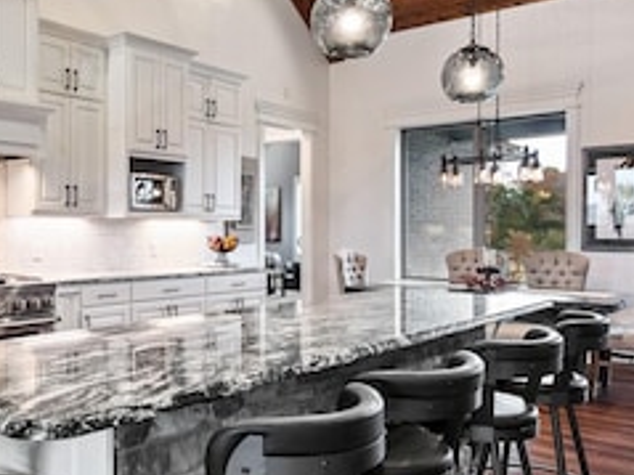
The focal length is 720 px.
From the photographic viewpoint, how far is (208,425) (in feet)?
6.04

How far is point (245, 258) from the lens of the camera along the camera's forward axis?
285 inches

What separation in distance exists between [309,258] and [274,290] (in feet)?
2.55

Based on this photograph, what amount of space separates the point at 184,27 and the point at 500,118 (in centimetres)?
322

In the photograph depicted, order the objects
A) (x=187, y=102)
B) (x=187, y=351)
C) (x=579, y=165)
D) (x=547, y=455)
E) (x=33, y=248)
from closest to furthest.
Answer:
1. (x=187, y=351)
2. (x=547, y=455)
3. (x=33, y=248)
4. (x=187, y=102)
5. (x=579, y=165)

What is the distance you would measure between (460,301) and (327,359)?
1.73 m

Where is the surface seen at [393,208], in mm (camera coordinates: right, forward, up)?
(749, 7941, 312)

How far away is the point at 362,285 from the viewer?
260 inches

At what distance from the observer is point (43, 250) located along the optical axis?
5.00 m

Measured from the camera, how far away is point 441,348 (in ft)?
10.3

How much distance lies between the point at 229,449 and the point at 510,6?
22.4 feet

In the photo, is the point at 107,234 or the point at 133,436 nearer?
the point at 133,436

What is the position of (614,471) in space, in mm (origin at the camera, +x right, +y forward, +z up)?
(1442, 3926, -1174)

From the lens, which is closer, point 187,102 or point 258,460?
point 258,460

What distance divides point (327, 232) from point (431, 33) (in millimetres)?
2384

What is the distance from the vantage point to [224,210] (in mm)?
6267

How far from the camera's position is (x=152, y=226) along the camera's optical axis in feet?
19.5

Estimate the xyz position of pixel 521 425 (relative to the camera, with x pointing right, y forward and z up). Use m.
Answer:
(0.65, 2.55, -0.63)

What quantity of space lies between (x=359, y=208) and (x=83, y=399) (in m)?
6.88

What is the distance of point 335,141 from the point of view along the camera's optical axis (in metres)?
8.31

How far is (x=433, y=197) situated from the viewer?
7.89 m

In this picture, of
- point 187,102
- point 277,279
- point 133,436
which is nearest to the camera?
point 133,436

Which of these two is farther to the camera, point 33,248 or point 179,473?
point 33,248
